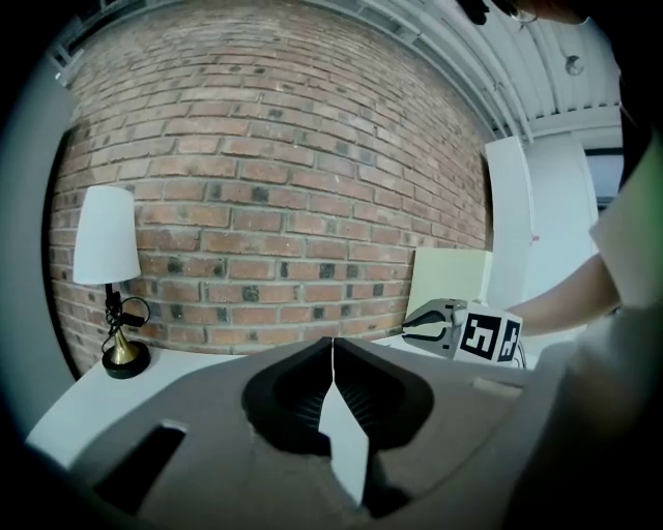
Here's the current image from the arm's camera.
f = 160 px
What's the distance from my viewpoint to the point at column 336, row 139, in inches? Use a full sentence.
From the lens, the point at column 336, row 139 is about 14.8 in away.

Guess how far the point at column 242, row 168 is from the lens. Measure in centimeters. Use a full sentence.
The distance between the lens and the point at column 242, row 168 is 30.3 cm.

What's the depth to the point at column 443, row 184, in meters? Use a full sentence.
The range from the camera to the point at column 443, row 184 is 0.577 m.

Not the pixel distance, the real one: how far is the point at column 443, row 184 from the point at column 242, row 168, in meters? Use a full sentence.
From the point at column 443, row 184 to the point at column 242, row 168 it is 0.777 m.

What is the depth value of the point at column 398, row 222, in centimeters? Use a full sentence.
From the viewpoint of this photo, the point at column 398, row 222 is 48.7 cm away.

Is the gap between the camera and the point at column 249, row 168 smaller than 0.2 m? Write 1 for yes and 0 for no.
0

